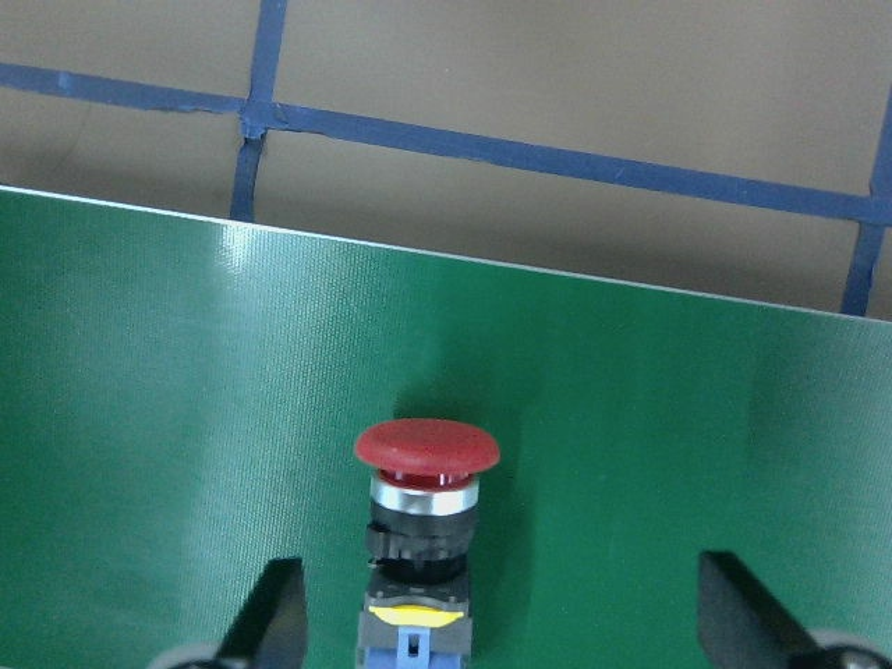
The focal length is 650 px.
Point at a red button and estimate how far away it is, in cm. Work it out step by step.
Location: (416, 446)
Edges: (356, 445), (498, 450)
Size in the image = sqrt((498 - 356)^2 + (450 - 445)^2) = 142 px
Real size ≈ 4.0 cm
Depth = focal length * real size / size in the image = 650 * 4.0 / 142 = 18.3 cm
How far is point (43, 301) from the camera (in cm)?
19.6
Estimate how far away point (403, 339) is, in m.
0.195
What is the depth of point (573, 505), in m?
0.198
